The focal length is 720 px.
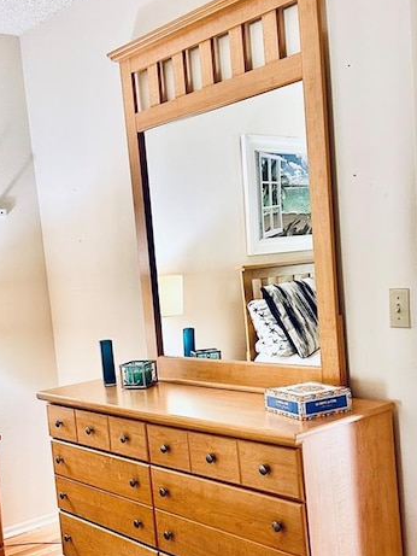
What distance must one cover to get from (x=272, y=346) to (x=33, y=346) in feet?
5.88

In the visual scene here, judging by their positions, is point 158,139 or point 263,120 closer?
point 263,120

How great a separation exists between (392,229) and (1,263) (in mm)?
2349

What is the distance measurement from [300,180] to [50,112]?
1.83m

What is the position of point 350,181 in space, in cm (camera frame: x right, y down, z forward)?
(46, -31, 234)

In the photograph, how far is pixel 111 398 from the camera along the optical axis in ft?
9.20

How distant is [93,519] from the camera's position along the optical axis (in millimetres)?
2857

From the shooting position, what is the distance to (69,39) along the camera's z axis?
142 inches

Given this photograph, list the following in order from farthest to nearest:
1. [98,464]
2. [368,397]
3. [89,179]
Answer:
1. [89,179]
2. [98,464]
3. [368,397]

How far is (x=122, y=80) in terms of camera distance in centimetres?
318

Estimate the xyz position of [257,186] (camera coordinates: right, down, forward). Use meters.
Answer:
(0.18, -0.33, 2.62)

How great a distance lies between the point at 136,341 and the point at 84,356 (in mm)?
520

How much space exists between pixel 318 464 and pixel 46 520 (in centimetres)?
239

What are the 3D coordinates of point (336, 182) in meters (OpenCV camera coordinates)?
(0.42, -0.31, 2.38)

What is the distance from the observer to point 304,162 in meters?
2.43

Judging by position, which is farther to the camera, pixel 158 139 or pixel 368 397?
pixel 158 139

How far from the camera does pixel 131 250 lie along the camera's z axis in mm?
3346

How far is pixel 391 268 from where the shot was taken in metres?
2.23

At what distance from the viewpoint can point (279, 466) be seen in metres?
2.02

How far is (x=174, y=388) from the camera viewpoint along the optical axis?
114 inches

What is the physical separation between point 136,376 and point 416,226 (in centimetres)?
136

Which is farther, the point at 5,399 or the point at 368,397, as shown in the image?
the point at 5,399

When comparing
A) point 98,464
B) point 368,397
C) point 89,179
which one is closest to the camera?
point 368,397
